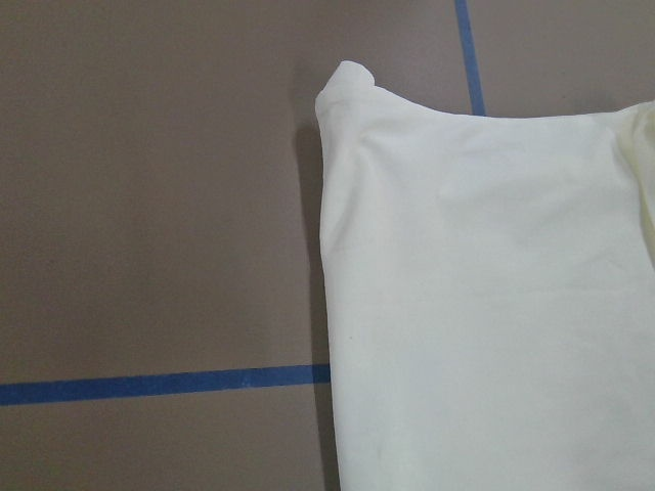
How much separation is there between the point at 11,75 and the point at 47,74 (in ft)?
0.06

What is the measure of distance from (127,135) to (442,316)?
21.3 centimetres

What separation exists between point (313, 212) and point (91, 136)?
13.4 centimetres

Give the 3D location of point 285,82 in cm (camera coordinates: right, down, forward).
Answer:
(-2.8, -10.7, 30.7)

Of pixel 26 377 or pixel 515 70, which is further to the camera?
pixel 515 70

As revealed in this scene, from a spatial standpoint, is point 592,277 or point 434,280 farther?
point 592,277

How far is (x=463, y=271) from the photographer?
0.30 m

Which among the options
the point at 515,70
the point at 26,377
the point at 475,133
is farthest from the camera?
the point at 515,70

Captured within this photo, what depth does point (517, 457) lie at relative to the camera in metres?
0.27

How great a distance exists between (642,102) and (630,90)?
0.042 feet

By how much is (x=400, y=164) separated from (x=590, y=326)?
0.527 ft

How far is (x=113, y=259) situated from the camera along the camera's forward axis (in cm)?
25.5

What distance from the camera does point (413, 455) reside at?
256mm

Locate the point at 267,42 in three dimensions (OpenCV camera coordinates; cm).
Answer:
(-4.0, -13.5, 31.2)

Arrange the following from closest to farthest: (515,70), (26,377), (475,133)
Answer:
(26,377), (475,133), (515,70)

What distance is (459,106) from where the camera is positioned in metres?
0.33

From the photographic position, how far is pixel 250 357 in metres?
0.26

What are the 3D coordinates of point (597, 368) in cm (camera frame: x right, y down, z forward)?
(16.9, 7.6, 29.8)

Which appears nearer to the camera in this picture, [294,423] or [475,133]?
[294,423]

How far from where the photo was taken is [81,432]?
231 millimetres

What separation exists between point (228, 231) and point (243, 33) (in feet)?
0.45

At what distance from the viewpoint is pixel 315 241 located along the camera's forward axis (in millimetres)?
282

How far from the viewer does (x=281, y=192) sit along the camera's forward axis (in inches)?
11.27
